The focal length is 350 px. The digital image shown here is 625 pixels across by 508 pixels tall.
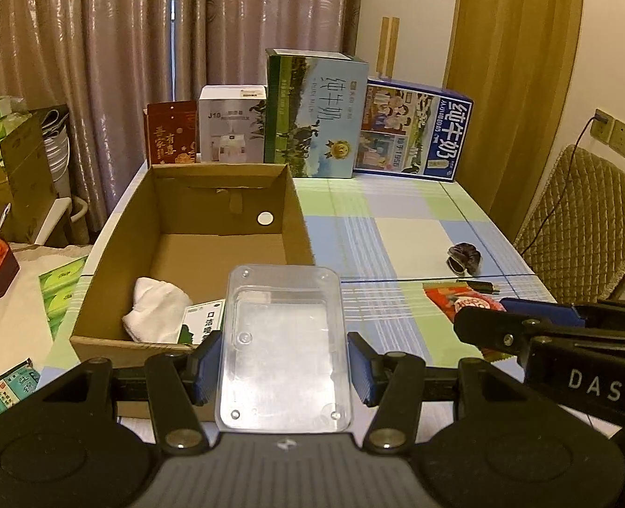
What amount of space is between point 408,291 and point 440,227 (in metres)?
0.221

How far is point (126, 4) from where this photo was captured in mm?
1080

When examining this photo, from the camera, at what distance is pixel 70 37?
104.8cm

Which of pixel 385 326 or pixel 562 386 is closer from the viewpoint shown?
pixel 562 386

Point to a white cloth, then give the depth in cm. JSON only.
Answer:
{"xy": [155, 308], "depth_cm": 36.1}

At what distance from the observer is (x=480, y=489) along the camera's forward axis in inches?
1.70

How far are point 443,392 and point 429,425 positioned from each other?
298 millimetres

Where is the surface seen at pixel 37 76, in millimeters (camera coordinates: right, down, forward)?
(-1355, -901, 1157)

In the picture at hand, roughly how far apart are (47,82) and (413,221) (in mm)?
1760

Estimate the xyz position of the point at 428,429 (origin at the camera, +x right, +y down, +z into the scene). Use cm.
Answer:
(12.8, 18.9, 32.8)

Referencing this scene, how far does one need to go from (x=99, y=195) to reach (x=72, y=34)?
2.816 feet

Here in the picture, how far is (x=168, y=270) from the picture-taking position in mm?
486

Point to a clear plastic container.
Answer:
(283, 346)

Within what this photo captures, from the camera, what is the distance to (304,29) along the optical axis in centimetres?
135.5

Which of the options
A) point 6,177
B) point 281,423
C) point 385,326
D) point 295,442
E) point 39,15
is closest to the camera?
point 295,442

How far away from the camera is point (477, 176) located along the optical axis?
3.221 feet

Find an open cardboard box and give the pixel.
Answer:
(295,220)

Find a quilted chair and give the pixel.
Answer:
(588, 220)

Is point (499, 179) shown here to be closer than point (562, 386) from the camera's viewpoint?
No

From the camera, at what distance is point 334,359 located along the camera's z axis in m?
0.136

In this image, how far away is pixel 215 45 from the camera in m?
1.302
